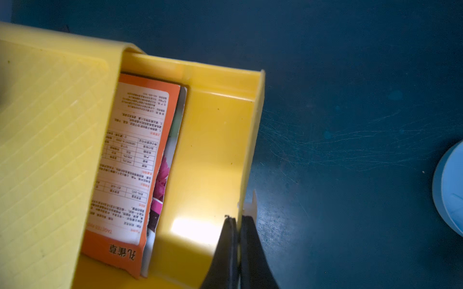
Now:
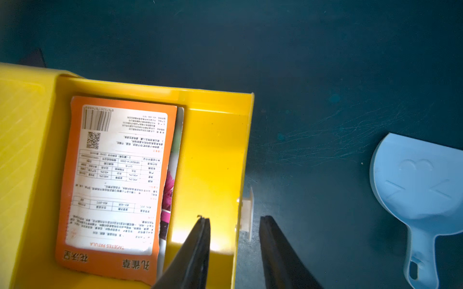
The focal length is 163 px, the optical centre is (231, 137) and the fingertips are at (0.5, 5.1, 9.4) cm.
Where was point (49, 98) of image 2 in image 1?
[114, 77]
